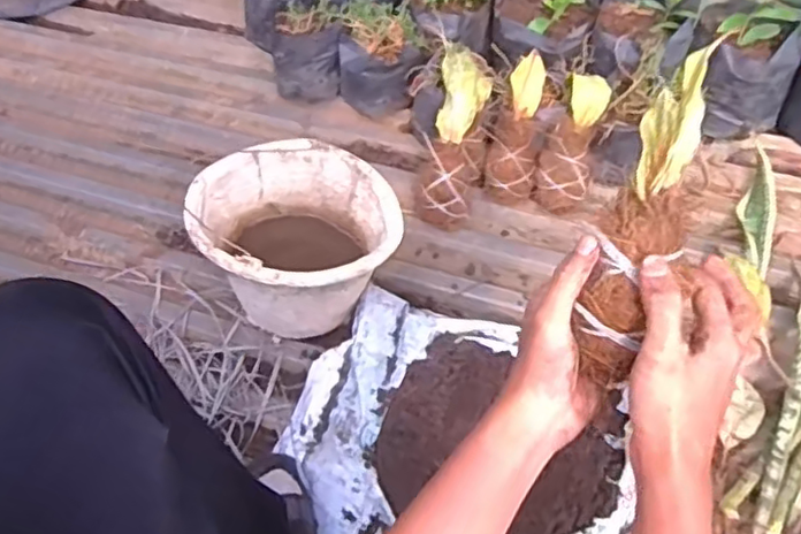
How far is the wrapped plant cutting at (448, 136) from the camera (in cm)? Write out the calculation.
Edges: (469, 50), (438, 227)
Real size ≈ 25.4 cm
Apparent size = √((469 − 438)² + (227 − 50)²) = 180 px
Focal length ≈ 720 px
Distance from the camera = focal length × real size ÷ apparent size = 720 × 25.4 ÷ 180 = 101.6 cm
